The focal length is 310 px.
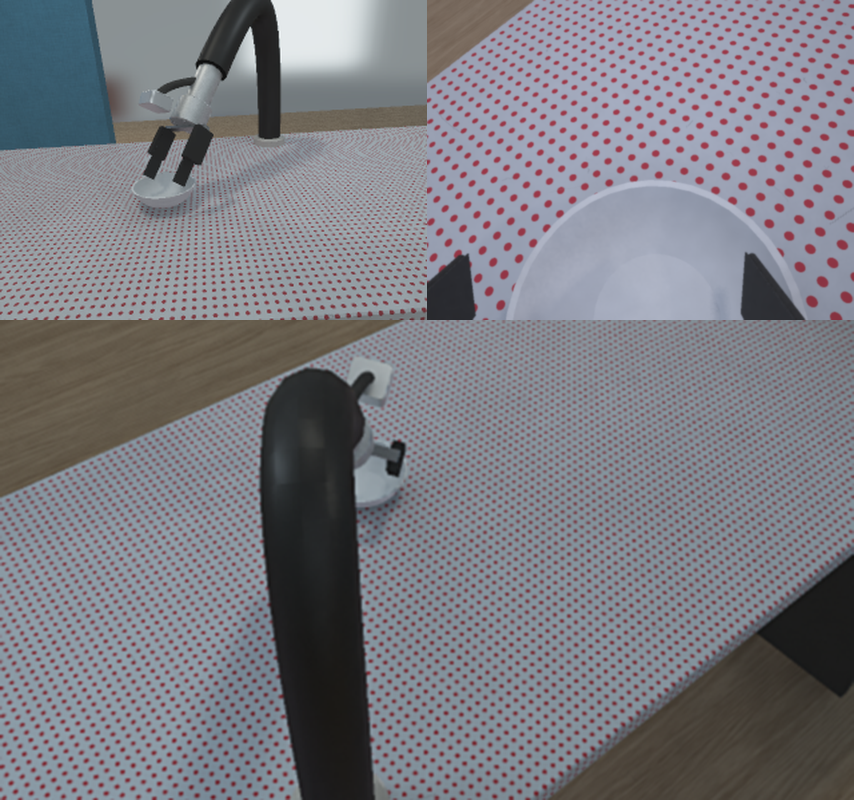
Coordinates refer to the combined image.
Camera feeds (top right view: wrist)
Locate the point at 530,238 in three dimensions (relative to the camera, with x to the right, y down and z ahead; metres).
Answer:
(-0.061, 0.044, 0.171)

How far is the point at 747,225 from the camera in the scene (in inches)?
4.84

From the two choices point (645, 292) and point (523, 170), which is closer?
point (645, 292)

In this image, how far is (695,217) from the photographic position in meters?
0.14

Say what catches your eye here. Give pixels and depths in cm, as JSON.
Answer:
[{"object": "bowl", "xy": [645, 259], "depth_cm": 15.2}]

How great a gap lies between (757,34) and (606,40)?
0.12m

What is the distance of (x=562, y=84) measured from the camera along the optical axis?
0.744 ft

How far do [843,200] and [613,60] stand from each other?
0.568ft

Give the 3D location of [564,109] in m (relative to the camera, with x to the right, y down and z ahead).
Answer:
(-0.053, -0.035, 0.214)

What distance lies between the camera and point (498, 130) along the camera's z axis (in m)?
0.21

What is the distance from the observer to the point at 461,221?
183 millimetres

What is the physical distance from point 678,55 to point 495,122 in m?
0.14

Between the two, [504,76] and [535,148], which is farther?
[504,76]

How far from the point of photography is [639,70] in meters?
0.22

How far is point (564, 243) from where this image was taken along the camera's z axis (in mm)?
139

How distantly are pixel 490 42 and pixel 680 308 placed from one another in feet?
0.85

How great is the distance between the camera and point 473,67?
0.25 metres

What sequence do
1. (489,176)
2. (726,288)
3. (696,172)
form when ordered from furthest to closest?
(489,176), (696,172), (726,288)
